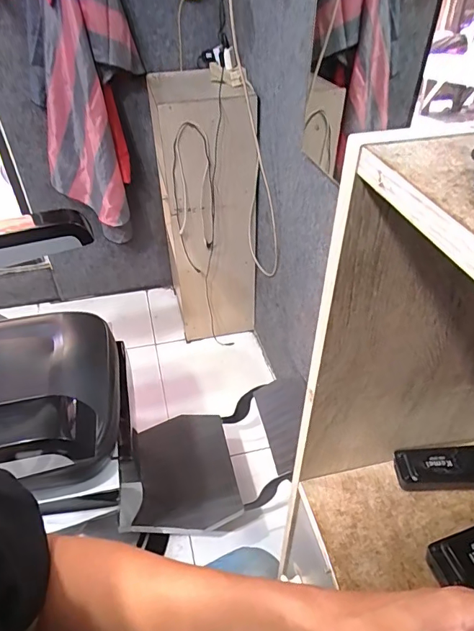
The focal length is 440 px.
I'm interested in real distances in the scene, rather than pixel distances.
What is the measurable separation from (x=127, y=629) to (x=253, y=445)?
1.143 m

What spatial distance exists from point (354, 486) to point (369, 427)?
6.7 cm

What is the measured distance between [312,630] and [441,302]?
0.224m

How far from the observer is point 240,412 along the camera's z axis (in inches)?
50.86

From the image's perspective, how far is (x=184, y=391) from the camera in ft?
5.282

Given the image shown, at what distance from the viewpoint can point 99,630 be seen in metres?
0.325

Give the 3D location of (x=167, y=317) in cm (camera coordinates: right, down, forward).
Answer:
(-29.9, 1.1, 188.4)

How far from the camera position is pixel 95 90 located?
132.6 cm

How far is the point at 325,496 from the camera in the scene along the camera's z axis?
0.381 meters

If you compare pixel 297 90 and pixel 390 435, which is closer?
pixel 390 435

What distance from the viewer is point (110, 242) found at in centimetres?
178.9

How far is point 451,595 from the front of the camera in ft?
0.823

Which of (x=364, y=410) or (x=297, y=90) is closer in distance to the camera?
(x=364, y=410)

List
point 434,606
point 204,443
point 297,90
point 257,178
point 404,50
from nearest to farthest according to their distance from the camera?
point 434,606, point 297,90, point 204,443, point 257,178, point 404,50

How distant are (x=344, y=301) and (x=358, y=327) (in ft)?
0.085

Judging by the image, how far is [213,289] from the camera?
5.515 ft

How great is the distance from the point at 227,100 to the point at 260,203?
0.325 m

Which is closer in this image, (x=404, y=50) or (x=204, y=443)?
(x=204, y=443)

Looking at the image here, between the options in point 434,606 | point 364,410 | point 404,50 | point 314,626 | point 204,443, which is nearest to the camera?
point 434,606

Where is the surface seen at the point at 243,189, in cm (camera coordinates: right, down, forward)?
(2.0, -41.3, 146.6)

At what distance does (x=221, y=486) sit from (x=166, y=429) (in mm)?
251

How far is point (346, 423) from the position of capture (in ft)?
1.142

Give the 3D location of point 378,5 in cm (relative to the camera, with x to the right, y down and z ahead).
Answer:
(45.5, -99.8, 147.4)
